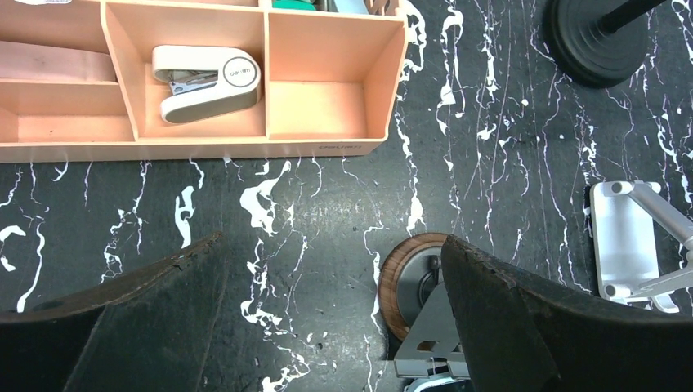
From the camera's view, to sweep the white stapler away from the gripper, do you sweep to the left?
yes
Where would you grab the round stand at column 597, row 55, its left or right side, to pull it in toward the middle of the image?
left
